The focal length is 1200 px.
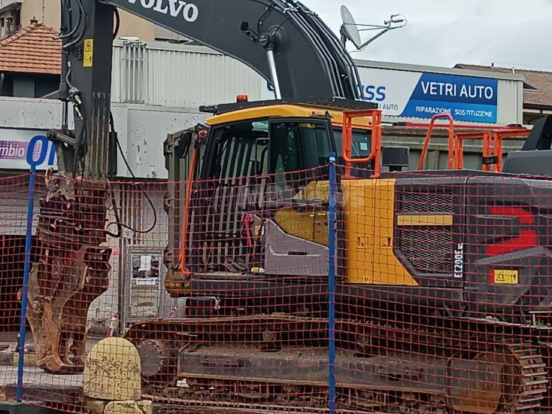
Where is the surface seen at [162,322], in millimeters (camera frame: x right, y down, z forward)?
(-1282, 1300, 13523)

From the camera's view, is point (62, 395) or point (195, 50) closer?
point (62, 395)

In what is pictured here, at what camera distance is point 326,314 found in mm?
12381

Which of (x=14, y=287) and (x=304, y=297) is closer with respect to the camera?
(x=304, y=297)

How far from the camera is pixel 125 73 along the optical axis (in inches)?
1077

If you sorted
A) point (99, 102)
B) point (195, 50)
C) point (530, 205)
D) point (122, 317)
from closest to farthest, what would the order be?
point (530, 205) → point (99, 102) → point (122, 317) → point (195, 50)

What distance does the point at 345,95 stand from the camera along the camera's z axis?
13.1 meters

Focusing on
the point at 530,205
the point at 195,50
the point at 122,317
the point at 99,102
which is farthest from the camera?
the point at 195,50

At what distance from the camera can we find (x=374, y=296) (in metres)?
11.5

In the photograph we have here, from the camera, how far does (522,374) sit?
440 inches

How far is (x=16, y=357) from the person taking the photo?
18.0 meters

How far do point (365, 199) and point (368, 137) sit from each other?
113cm

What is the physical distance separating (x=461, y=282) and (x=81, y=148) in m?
5.73

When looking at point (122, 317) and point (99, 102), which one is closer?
point (99, 102)

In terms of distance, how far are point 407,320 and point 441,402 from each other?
865 mm

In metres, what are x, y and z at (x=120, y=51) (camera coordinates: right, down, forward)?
(-3.56, -3.56, 27.55)

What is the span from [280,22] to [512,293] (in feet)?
14.2

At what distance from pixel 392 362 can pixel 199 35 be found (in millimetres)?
4656

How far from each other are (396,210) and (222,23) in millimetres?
3735

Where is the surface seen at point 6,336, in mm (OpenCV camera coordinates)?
(-5056, 2419, 22599)

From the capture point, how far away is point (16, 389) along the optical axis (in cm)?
1181

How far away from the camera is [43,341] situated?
13891mm

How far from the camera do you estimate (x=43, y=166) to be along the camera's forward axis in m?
25.5
